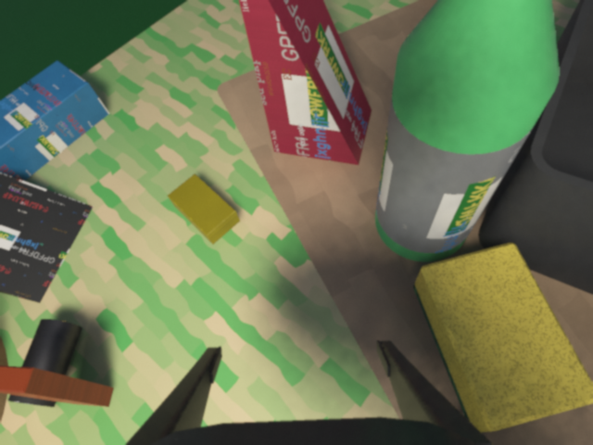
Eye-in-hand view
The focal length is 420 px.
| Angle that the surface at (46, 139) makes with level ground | 90° |
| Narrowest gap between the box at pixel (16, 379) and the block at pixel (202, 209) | 11 centimeters |
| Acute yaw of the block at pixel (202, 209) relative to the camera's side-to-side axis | 46° |
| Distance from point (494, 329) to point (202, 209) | 21 centimeters |
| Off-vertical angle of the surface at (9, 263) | 66° |
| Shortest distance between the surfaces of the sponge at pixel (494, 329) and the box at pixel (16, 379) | 20 centimeters |
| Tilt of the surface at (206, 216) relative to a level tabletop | 0° |
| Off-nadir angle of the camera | 29° |
